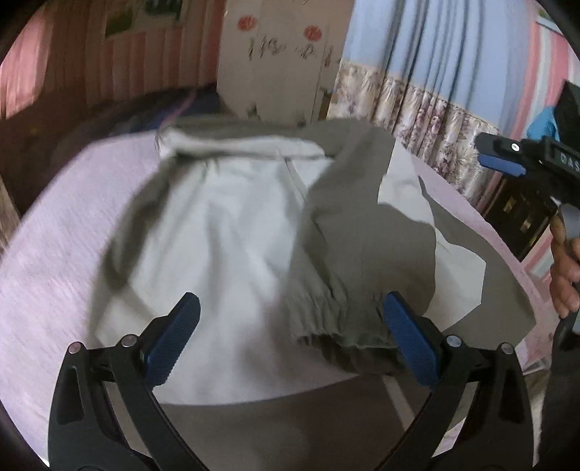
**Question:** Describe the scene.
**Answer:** A grey and white garment is spread out on a bed, with part of it folded over the middle. Black gripper fingers with blue pads reach in from the bottom, and a hand holds another gripper at the right. Curtains and a pale panel with red floral decoration are in the background.

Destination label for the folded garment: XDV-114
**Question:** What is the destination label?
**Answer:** XDV-114

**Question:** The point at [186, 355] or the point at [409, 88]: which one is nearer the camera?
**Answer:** the point at [186, 355]

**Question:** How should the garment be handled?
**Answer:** Pinch the fabric gently and avoid creasing it.

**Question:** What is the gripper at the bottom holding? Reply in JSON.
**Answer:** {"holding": null}

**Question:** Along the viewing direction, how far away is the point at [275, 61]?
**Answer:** 196.8 cm

